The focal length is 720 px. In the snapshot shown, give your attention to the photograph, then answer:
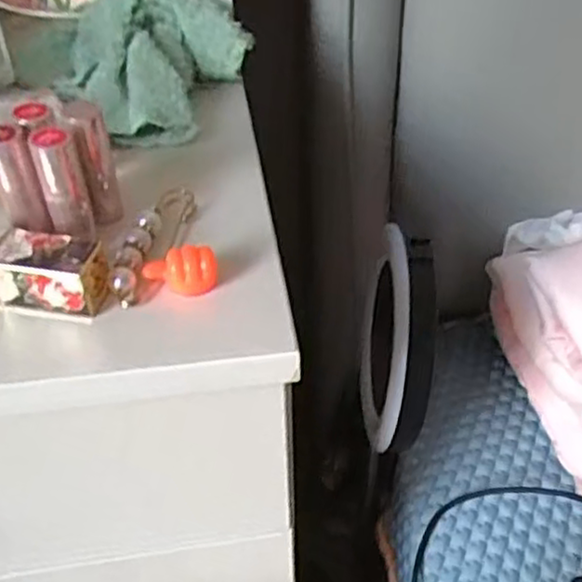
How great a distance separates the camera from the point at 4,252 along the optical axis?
0.951ft

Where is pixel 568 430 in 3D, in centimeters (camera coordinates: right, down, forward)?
(22.7, 11.4, 55.8)

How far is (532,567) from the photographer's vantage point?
53.5 cm

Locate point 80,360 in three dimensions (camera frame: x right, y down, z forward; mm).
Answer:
(-80, 27, 279)

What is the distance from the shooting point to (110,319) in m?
0.294

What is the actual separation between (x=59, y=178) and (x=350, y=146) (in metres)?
0.344

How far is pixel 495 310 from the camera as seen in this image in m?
0.639

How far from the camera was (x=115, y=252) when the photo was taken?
0.315m

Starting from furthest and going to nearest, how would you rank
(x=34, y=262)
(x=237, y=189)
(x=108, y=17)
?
(x=108, y=17)
(x=237, y=189)
(x=34, y=262)

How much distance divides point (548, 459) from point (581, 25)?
34.6cm

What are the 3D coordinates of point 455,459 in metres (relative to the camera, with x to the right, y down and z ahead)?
(0.145, 0.149, 0.609)

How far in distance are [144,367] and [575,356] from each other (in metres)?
0.369

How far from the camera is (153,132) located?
15.26 inches

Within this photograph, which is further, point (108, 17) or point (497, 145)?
point (497, 145)

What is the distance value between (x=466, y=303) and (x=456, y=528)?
25.2 centimetres

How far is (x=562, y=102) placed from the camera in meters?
0.584

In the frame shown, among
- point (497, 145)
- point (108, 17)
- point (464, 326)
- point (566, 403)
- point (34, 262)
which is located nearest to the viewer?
point (34, 262)

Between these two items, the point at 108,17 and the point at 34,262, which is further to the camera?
the point at 108,17

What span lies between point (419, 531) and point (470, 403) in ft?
0.455

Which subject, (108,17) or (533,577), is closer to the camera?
(108,17)

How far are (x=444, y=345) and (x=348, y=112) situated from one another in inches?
10.22

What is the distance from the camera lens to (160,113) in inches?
15.20

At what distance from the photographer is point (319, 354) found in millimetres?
731
